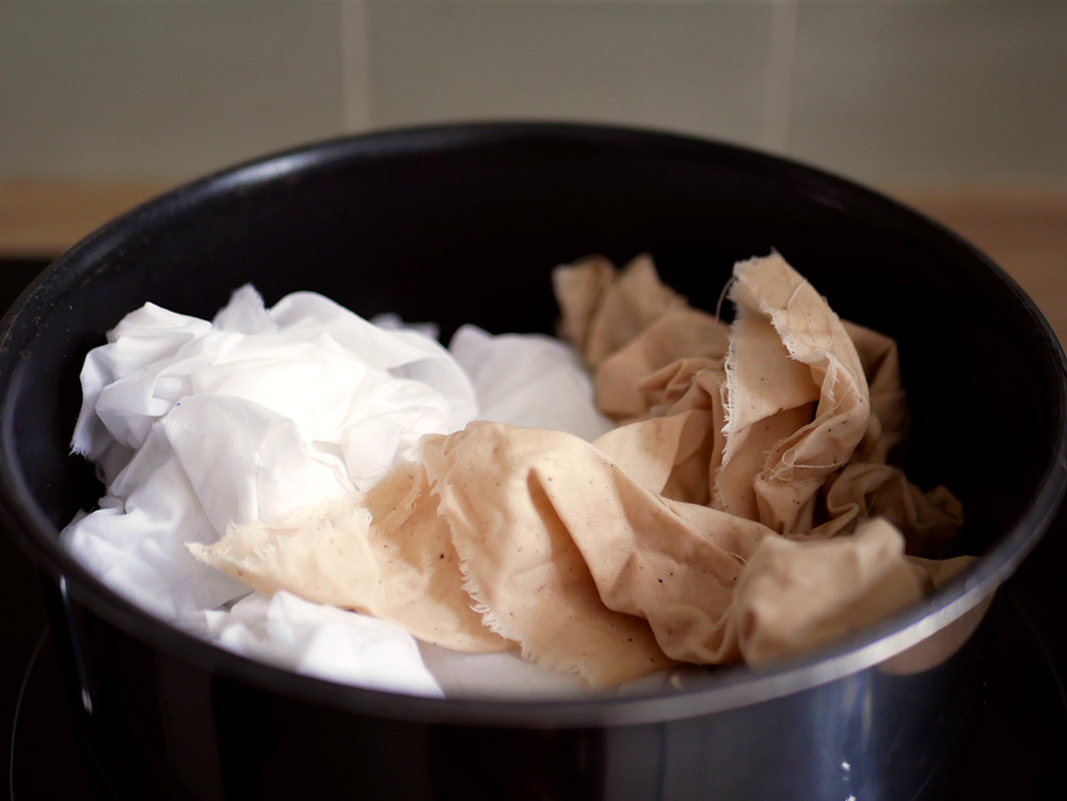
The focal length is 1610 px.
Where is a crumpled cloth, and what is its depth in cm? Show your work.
Position in the image: (643, 499)
Edge pixels: (206, 563), (900, 440)
Size in pixels = √((900 - 206)² + (563 - 440)²) = 705 px
Real size ≈ 15.8 cm
Depth = focal length · real size / size in pixels = 1610 · 15.8 / 705 = 36.1 cm
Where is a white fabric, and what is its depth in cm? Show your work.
Position in the image: (288, 457)
Edge pixels: (100, 474), (608, 427)
Size in pixels = √((608 - 100)² + (474 - 427)²) = 510 px
Real size ≈ 11.9 cm
Depth = focal length · real size / size in pixels = 1610 · 11.9 / 510 = 37.6 cm
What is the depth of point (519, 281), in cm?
48.9
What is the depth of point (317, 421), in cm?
38.0
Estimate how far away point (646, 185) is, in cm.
46.3
